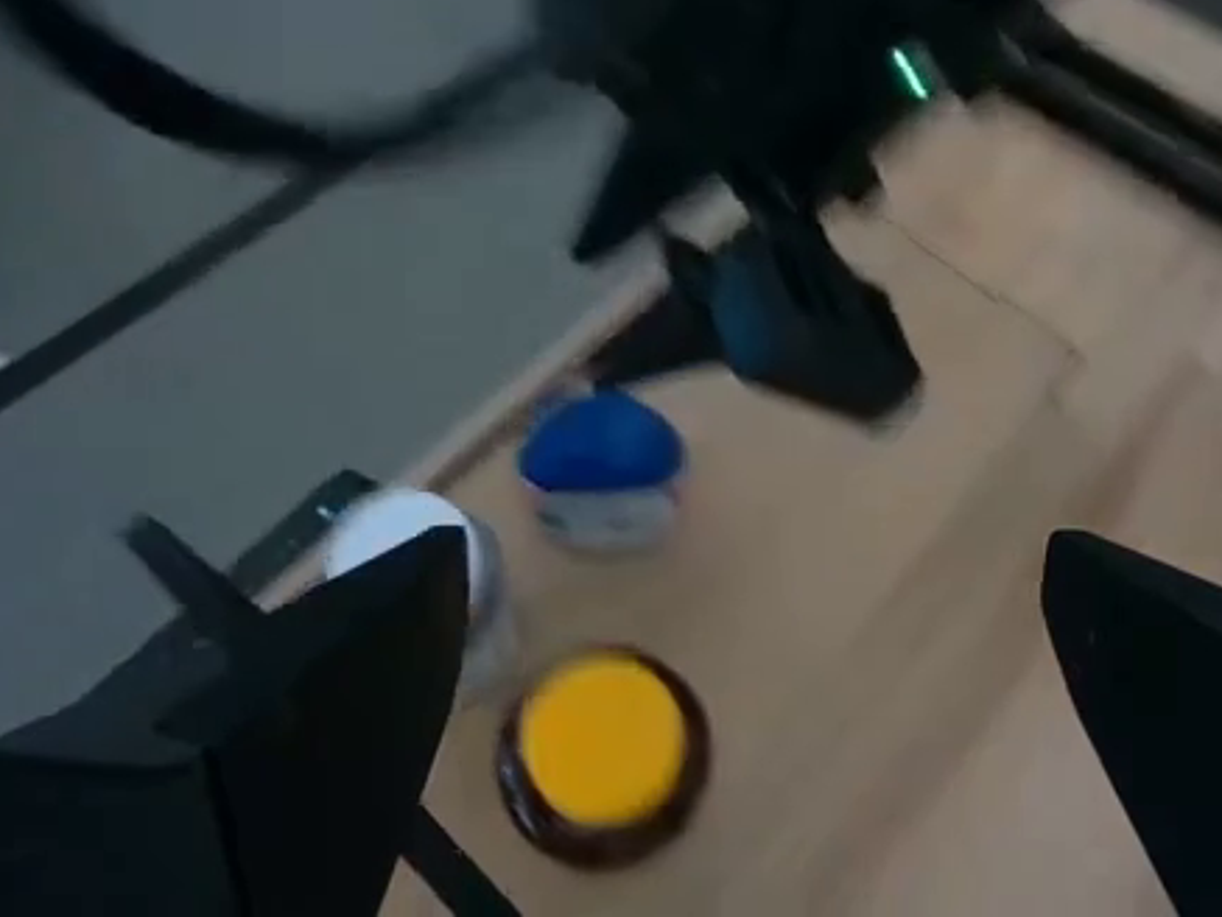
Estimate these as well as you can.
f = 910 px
Quick check: width of the yellow cap located at x=602, y=731?
To fit around the yellow cap located at x=602, y=731, the fingers should spread 50 millimetres.
So how far away from us is the yellow cap located at x=602, y=731 in this picture?
Looking through the camera, the yellow cap located at x=602, y=731 is about 270 millimetres away.
